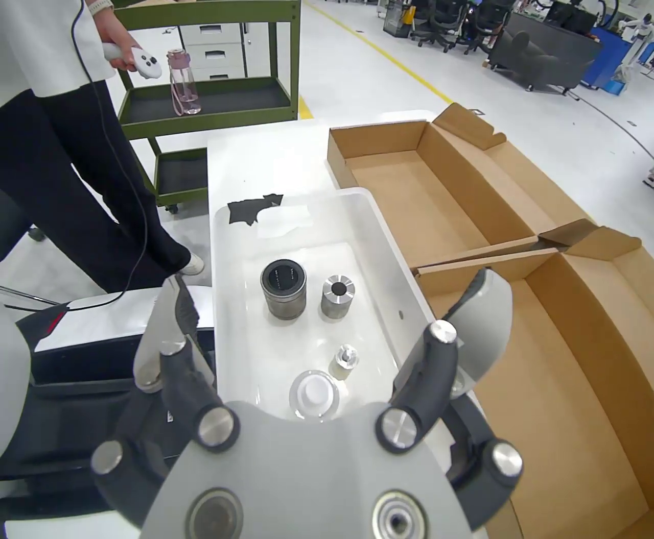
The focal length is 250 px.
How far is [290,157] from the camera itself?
508mm

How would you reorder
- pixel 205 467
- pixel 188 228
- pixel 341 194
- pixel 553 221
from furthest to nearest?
pixel 188 228 > pixel 553 221 > pixel 341 194 > pixel 205 467

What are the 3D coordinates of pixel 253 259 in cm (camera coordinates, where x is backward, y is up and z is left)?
(-36.4, -0.1, 9.7)

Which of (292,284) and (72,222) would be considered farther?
(72,222)

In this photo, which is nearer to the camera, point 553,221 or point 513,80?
point 553,221

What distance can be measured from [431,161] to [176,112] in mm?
986

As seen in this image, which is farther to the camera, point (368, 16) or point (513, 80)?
point (368, 16)

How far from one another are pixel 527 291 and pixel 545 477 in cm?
22.7

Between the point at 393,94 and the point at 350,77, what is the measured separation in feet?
1.557

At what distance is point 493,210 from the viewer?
371mm

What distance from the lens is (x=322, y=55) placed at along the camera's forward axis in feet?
8.136

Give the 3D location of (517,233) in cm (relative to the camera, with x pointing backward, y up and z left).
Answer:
(-33.9, 3.6, -29.1)

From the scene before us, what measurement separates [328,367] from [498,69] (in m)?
3.550

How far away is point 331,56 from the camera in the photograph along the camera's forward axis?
2.481 m

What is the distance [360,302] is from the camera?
1.084 ft

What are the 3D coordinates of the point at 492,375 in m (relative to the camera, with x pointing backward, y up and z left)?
(-0.277, -0.140, -0.209)

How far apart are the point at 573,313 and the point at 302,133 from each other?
58.1 centimetres

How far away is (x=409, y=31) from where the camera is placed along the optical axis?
2.924 metres

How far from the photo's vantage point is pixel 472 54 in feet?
8.782

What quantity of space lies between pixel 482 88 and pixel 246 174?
266.5 cm

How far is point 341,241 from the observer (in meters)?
0.380

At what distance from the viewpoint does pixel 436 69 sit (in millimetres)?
2325

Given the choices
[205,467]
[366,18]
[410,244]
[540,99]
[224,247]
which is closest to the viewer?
[205,467]
